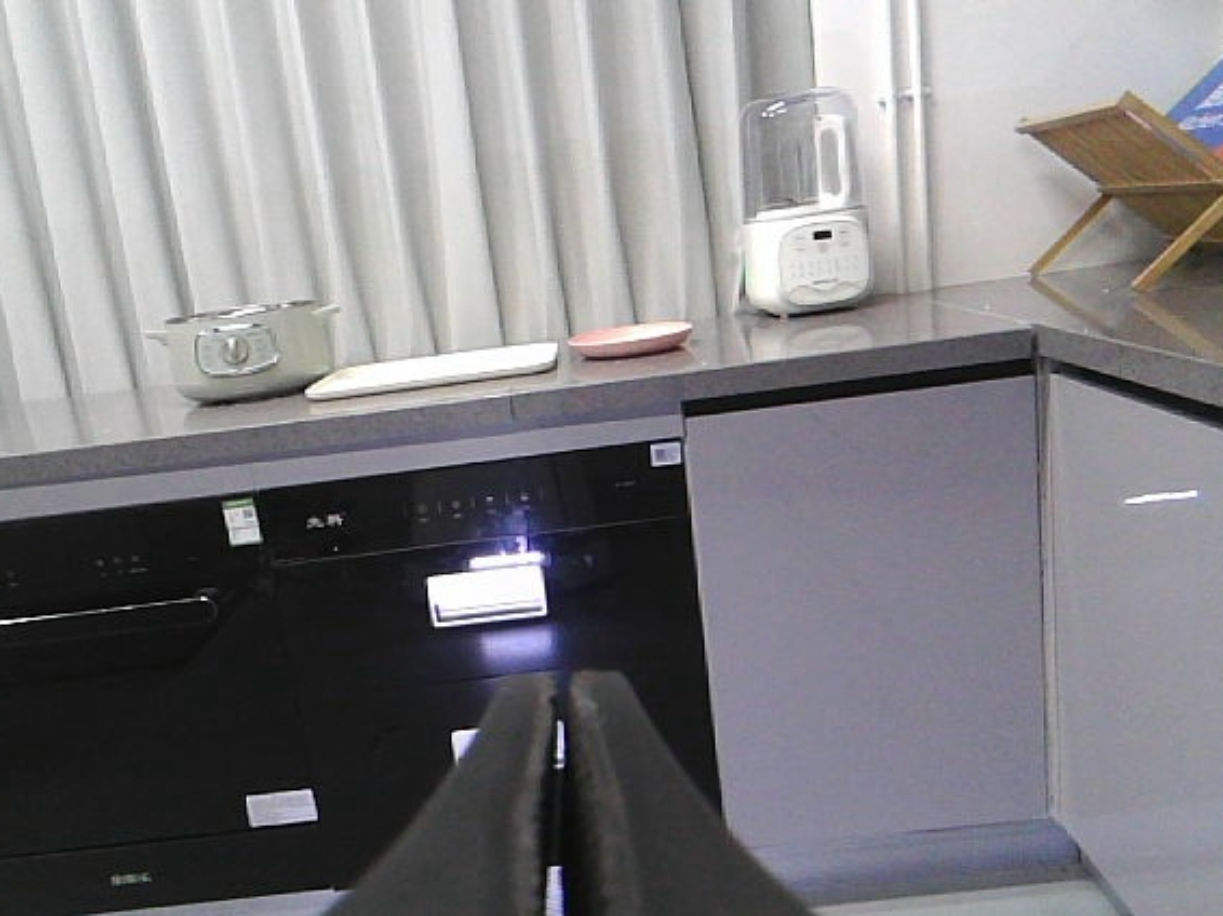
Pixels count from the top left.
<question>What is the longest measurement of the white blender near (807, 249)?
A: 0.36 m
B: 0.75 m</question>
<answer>A</answer>
